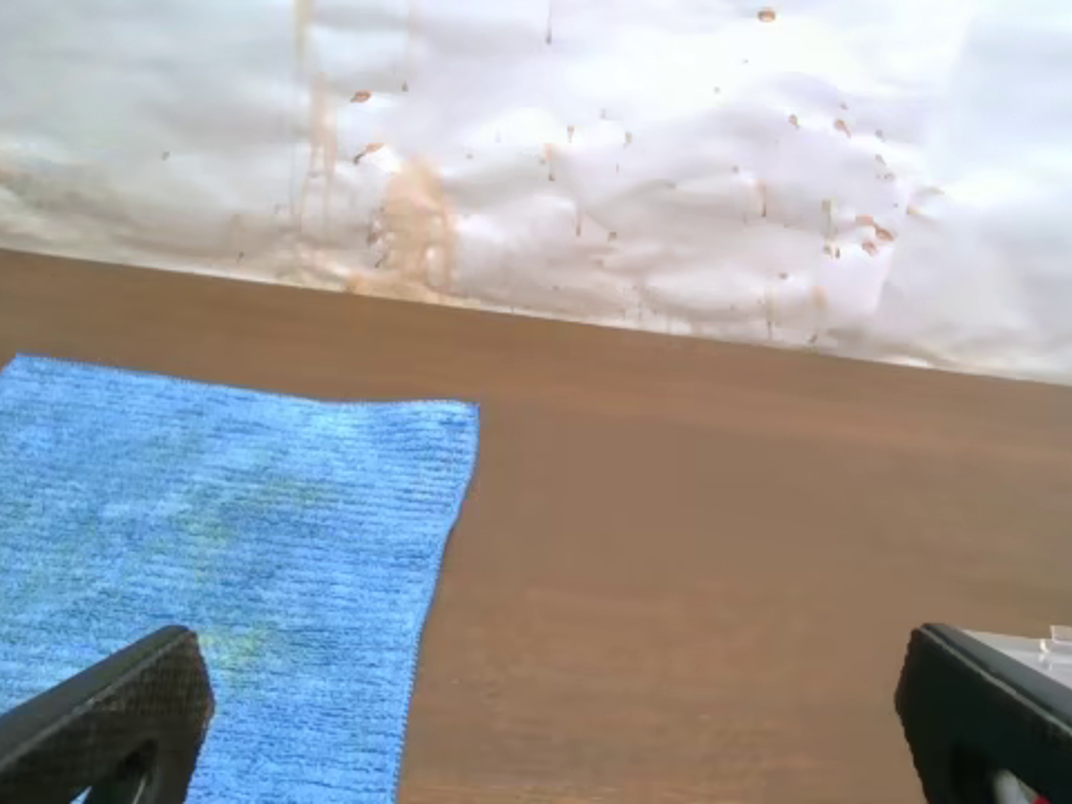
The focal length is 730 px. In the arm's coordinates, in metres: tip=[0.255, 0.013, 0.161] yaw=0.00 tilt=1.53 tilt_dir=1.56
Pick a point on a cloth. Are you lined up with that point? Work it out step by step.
Cloth: pixel (112, 503)
Spot straight below the gripper: below the picture
Error right in the picture ≈ -0.205 m
Error up in the picture ≈ 0.211 m
Picture right, in the arm's axes = (cos(yaw), sin(yaw)) = (cos(0.00), sin(0.00)) = (1.000, 0.000)
Picture up, in the arm's axes = (-sin(yaw), cos(yaw)) = (0.000, 1.000)
Move = error right * picture right + error up * picture up = -0.205 * (1.000, 0.000) + 0.211 * (0.000, 1.000) = (-0.205, 0.211) m
Target = tip + move = (0.255, 0.013) + (-0.205, 0.211) = (0.050, 0.224) m
Distance to move = sqrt((-0.205)^2 + 0.211^2) = 0.294 m
Lined up (within 0.02 m)? 0.294 >= 0.02, so no
